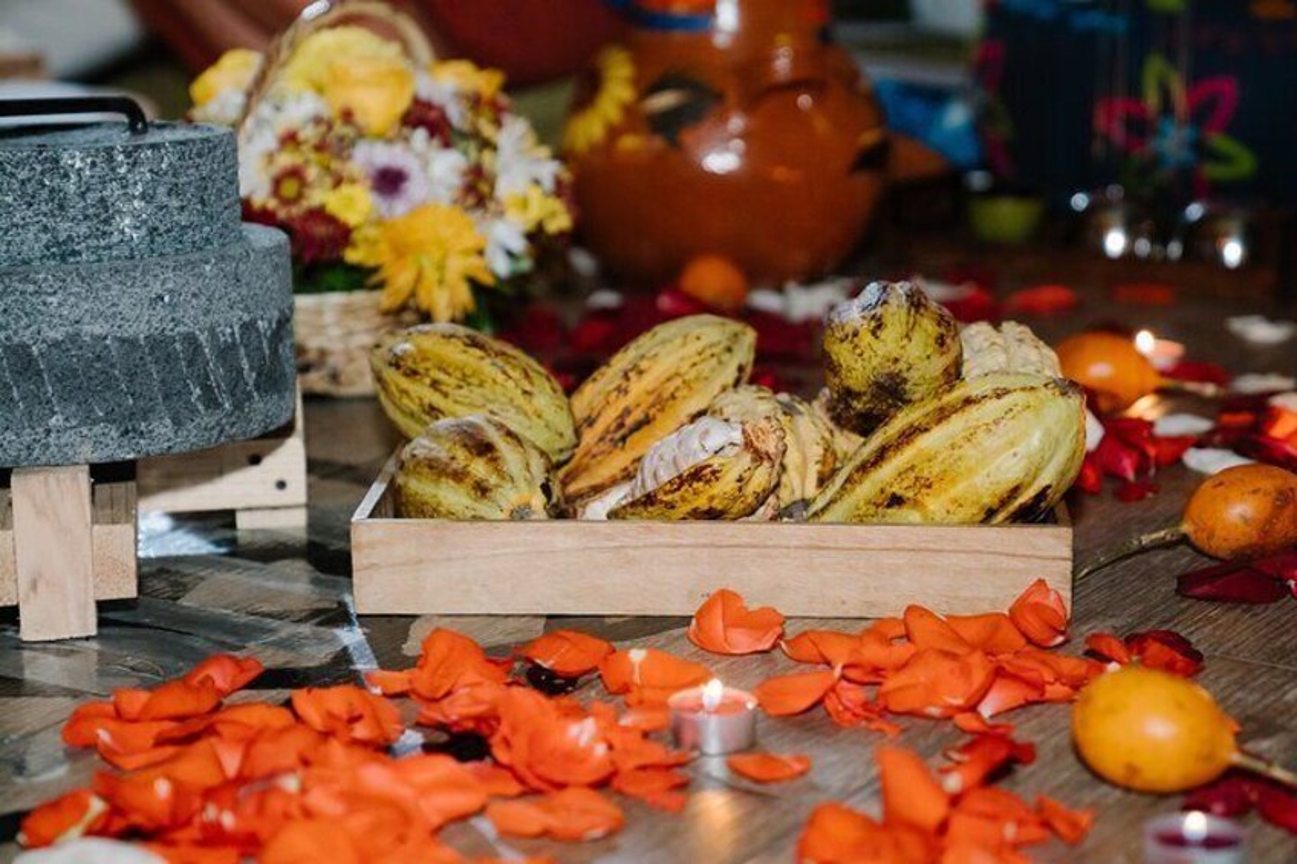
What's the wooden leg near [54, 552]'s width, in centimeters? I'd say 3.8 centimeters.
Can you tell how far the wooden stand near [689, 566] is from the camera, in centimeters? Estimated at 126.8 centimeters.
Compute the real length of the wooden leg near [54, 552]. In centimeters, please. Probably 8.2 centimeters.
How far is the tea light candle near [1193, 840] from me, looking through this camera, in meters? Estimated at 1.025 meters.
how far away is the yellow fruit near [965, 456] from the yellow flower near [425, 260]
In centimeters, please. It comes to 51.3 centimeters.
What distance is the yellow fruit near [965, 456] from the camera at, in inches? Roughly 49.1 inches from the viewpoint.
